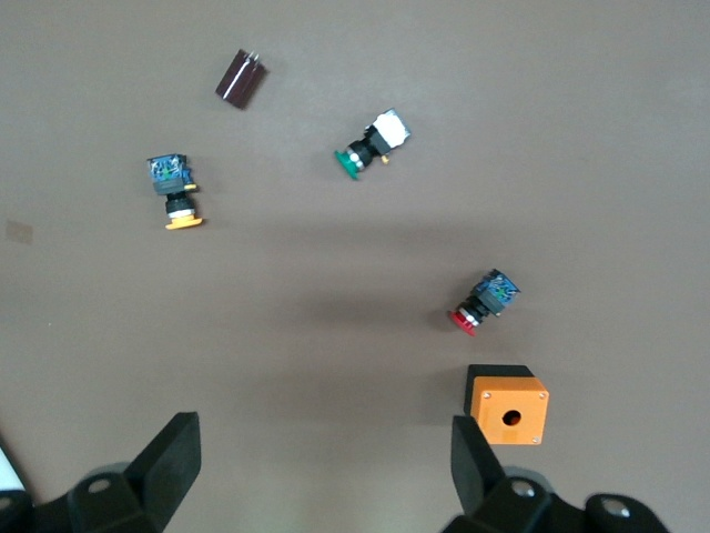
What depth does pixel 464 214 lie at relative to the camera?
0.492 metres

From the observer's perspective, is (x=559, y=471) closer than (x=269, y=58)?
No

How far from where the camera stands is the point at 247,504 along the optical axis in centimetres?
59.8

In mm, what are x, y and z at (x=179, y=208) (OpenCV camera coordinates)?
(-193, -65, 461)

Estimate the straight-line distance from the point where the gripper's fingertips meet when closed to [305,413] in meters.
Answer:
0.420

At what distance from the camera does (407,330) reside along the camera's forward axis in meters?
0.529

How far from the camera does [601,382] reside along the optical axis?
1.792 ft

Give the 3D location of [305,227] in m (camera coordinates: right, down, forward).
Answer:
(-0.060, -0.047, 0.497)

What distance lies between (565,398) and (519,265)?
0.193 meters

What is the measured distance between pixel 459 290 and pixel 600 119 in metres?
0.242

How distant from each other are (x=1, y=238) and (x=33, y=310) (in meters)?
0.092

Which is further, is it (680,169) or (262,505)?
(262,505)

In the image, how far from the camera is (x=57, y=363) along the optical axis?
54.2 cm

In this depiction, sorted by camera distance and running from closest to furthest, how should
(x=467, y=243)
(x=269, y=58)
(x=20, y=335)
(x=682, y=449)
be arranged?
(x=269, y=58), (x=467, y=243), (x=20, y=335), (x=682, y=449)

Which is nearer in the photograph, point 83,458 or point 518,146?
point 518,146

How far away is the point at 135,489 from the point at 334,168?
1.329ft

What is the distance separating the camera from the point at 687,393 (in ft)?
1.803

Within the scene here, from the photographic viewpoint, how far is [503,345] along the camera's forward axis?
21.02 inches

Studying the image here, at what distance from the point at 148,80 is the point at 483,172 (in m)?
0.378

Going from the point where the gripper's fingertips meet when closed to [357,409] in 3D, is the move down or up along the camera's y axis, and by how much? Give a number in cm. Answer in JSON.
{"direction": "down", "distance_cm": 12.3}

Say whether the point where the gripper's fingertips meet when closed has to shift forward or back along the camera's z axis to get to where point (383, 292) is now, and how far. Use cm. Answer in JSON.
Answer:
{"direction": "forward", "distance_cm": 35.2}

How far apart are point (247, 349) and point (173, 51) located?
1.133 ft

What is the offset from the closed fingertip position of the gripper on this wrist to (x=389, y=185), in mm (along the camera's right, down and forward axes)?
(47, -152, 320)

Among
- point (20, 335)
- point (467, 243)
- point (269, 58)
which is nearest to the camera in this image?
point (269, 58)

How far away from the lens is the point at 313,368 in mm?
543

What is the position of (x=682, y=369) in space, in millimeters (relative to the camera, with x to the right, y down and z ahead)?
(413, 128, 541)

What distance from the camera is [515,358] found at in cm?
53.8
